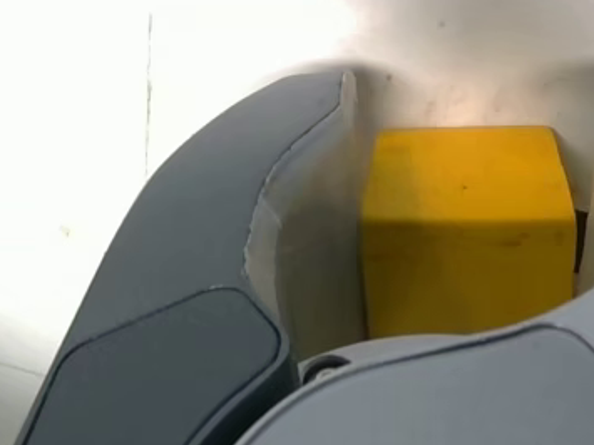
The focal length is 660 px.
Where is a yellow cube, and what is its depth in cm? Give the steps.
Location: (469, 218)
Edges: (362, 235), (575, 223)
Size in the image = sqrt((575 - 362)^2 + (235 - 223)^2) = 213 px
Real size: about 3.9 cm
Depth = focal length * real size / size in the image = 660 * 3.9 / 213 = 12.1 cm
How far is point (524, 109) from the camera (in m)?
0.149
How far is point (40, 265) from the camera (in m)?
0.193
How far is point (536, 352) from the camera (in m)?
0.061
